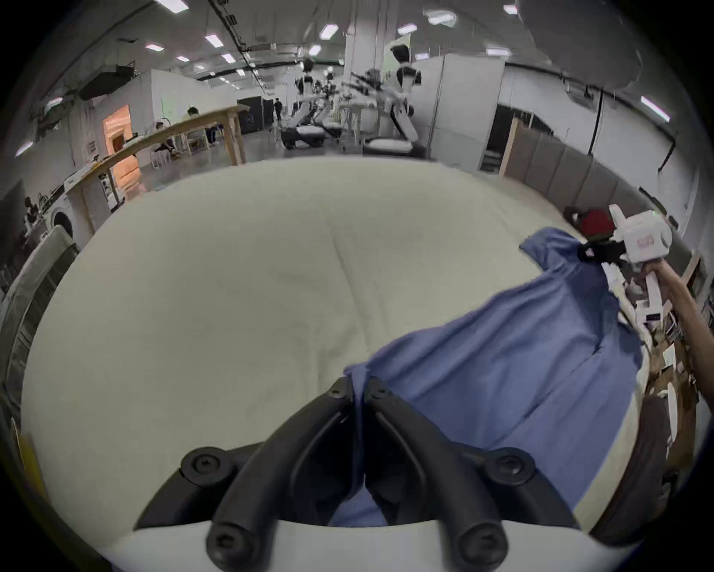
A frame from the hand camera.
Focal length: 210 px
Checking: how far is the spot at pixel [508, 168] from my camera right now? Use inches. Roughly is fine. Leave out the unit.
35
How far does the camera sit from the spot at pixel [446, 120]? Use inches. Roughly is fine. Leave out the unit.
87
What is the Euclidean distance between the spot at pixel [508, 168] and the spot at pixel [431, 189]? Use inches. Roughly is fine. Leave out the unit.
34
